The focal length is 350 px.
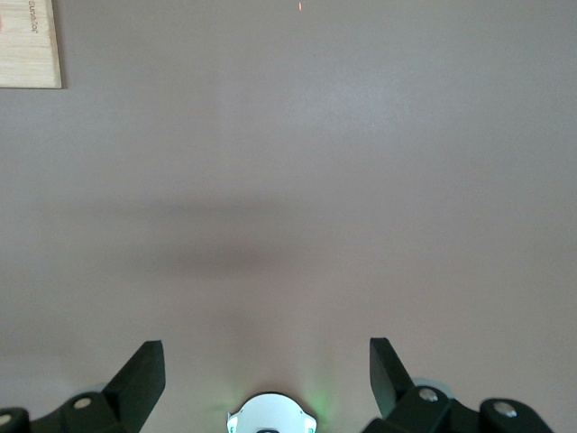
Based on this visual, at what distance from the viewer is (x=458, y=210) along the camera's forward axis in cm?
64.0

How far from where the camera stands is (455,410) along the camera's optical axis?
3.99 inches

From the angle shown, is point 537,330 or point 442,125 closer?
point 442,125

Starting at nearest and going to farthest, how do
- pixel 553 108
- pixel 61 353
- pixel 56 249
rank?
pixel 553 108
pixel 56 249
pixel 61 353

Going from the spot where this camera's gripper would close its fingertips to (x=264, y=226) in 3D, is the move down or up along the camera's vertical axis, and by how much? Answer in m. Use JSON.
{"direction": "up", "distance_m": 0.043}

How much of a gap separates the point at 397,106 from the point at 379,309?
382 mm

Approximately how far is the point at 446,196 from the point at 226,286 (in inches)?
17.63

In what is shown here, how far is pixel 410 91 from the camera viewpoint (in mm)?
599

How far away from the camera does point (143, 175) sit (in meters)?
0.641

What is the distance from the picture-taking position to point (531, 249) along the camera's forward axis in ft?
2.137

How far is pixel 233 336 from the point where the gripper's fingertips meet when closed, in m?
0.579

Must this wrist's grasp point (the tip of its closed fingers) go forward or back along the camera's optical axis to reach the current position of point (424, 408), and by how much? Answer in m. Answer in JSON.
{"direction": "back", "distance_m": 0.066}

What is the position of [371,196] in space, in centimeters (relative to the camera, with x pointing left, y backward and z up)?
(-14.8, -63.9, 4.0)

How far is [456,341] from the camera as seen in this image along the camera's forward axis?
0.694 meters

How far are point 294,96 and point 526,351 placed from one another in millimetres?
676

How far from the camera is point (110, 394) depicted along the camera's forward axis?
0.374 feet

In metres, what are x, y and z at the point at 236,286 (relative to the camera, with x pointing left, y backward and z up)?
(0.106, -0.682, -0.134)

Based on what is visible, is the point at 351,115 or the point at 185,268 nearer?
the point at 351,115

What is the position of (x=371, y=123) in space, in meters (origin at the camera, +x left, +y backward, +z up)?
(-0.142, -0.612, 0.166)

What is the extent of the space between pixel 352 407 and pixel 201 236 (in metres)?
0.478

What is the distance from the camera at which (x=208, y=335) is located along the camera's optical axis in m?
0.705

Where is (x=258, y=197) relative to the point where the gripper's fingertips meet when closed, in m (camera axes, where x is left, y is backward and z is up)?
(0.049, -0.480, 0.098)

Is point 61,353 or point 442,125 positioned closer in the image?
point 442,125

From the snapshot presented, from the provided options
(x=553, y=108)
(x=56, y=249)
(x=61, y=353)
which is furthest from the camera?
(x=61, y=353)

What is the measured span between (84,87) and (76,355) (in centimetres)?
53.7

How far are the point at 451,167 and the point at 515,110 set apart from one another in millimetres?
142

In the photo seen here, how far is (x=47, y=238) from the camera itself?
0.670 meters
